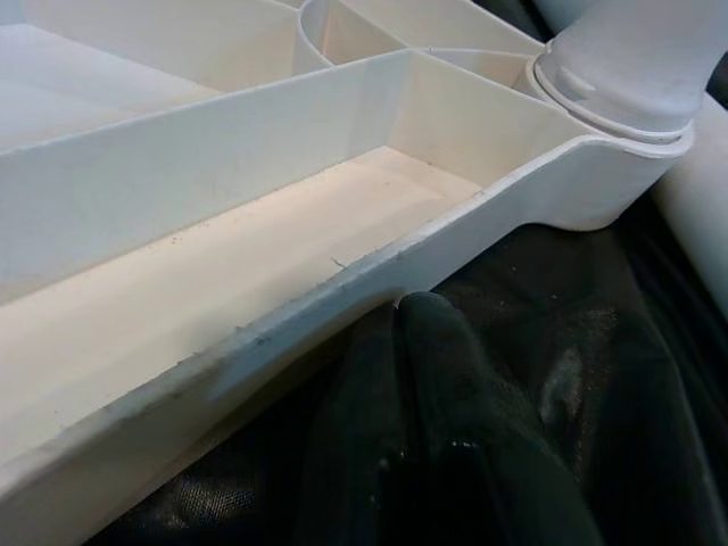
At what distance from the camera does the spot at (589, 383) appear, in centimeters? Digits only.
11

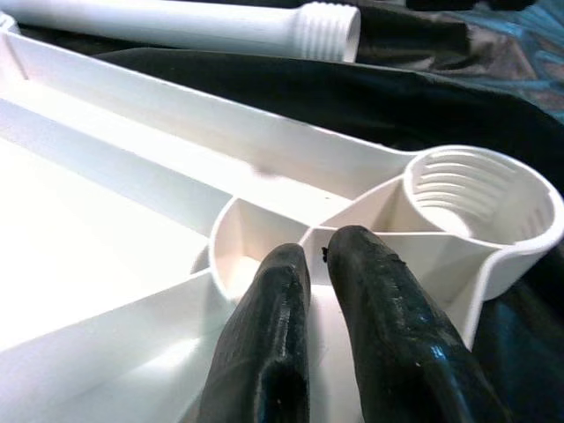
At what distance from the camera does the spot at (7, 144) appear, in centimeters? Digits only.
21

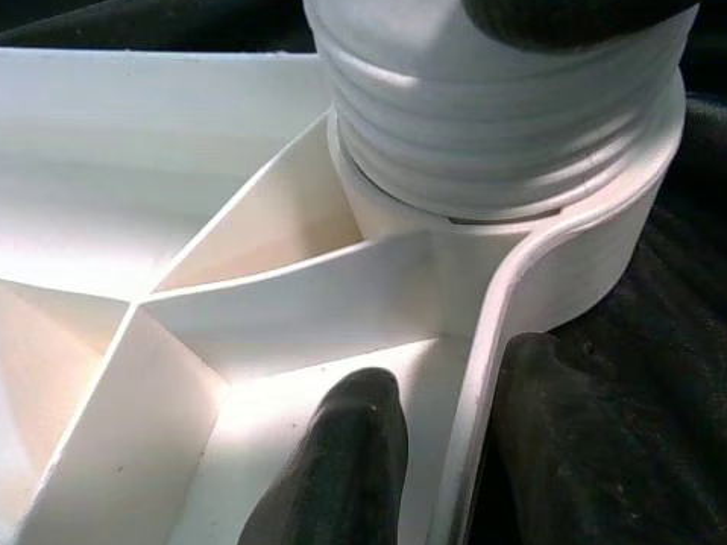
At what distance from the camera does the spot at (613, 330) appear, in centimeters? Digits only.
12

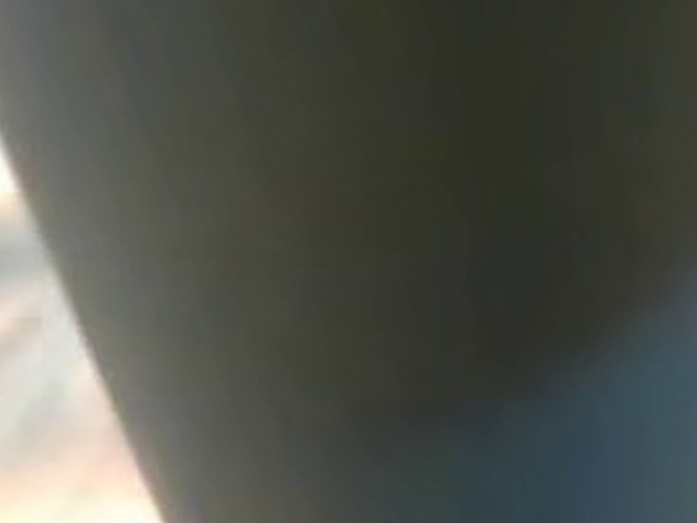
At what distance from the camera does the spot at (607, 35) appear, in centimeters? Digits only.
4

